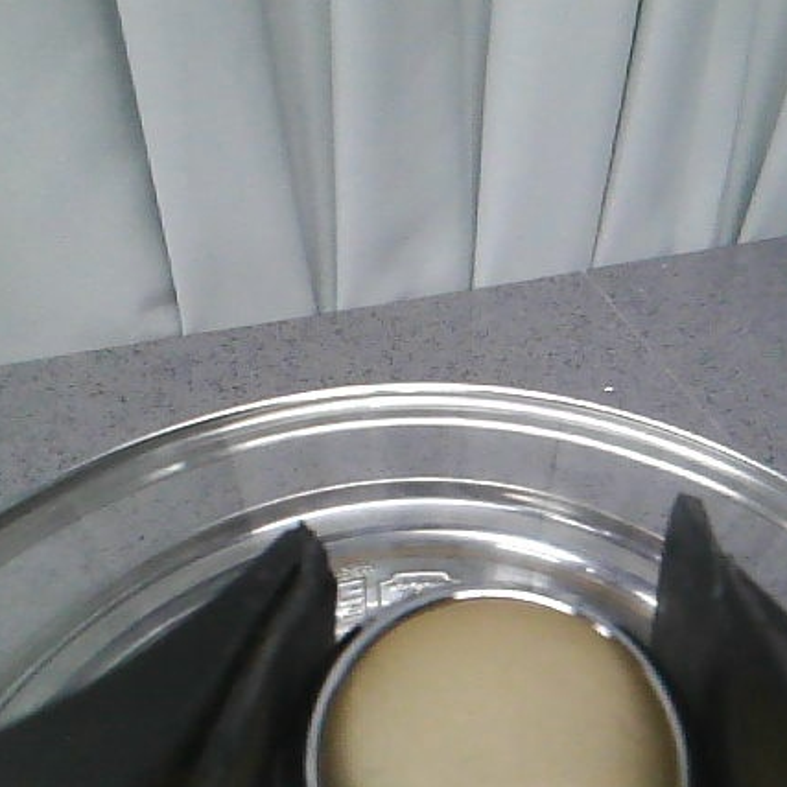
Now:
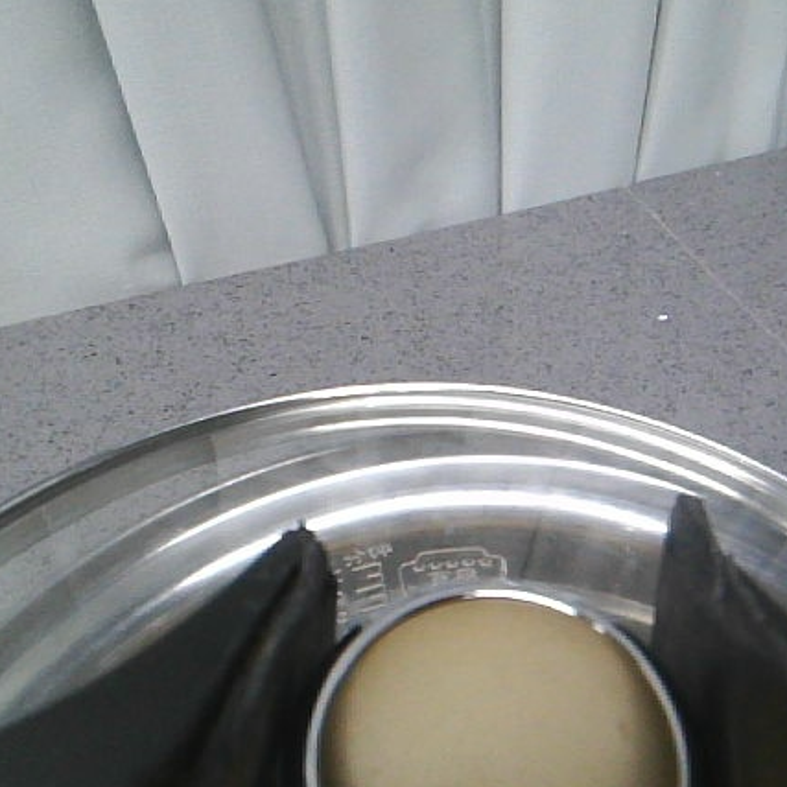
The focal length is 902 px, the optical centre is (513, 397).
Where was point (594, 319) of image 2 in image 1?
[549, 387]
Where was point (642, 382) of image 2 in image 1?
hidden
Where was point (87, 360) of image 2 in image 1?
[94, 397]
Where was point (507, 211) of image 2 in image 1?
[478, 286]
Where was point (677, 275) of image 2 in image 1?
[624, 353]
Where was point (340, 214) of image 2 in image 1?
[329, 280]
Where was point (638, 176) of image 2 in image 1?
[594, 263]
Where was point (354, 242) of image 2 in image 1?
[340, 306]
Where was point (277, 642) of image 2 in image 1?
on the gripper
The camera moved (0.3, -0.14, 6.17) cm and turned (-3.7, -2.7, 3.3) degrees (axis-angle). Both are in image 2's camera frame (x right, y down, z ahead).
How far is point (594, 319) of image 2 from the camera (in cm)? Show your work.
Match in image 1: (549, 387)
Lens distortion: small
With the camera's turn undone = (549, 387) rotated by (3.7, 2.7, -3.3) degrees = (590, 325)
Disparity in y = 325 - 319 = 6 px, too small to triangulate
Depth ≈ 47.7 cm
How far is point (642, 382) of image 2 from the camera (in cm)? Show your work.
Match in image 1: hidden, so can't triangulate
Depth ≈ 44.1 cm
